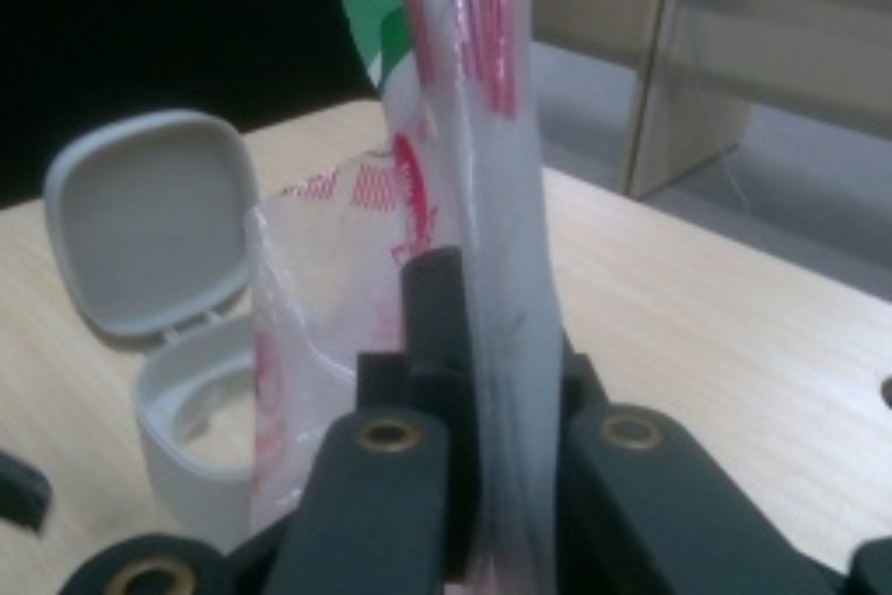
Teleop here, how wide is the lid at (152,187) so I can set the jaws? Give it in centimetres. 7.5 centimetres
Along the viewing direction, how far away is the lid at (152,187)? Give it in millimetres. 259 millimetres
